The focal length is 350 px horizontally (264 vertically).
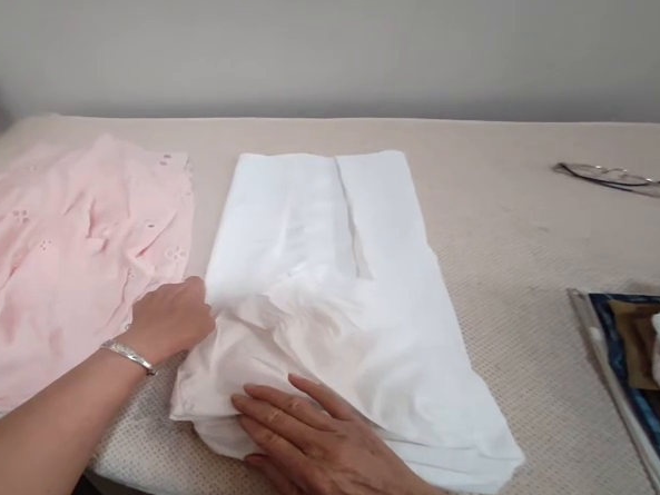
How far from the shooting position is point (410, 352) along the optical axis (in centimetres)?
40.2

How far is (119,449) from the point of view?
26.4cm

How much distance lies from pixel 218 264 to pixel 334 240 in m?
0.16

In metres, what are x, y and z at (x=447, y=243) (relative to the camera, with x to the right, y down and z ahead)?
(0.140, -0.004, 0.566)

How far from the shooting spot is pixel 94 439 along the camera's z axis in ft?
0.67

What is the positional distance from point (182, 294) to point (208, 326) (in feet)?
0.16

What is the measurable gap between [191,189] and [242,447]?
1.542ft

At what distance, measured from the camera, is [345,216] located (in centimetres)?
55.3

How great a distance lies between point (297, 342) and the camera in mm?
369

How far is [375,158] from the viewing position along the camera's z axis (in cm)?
65.9

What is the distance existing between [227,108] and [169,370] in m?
0.70

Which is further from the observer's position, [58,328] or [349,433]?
[58,328]

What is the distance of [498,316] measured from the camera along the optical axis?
0.49 metres

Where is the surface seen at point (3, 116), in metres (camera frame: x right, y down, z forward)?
(-0.691, -0.407, 0.615)

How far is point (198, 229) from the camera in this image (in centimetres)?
49.0

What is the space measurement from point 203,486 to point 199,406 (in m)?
0.09

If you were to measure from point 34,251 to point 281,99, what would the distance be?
2.070ft

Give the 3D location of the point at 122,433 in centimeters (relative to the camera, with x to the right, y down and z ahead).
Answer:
(-18.6, 23.9, 27.5)

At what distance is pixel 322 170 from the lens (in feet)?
2.06
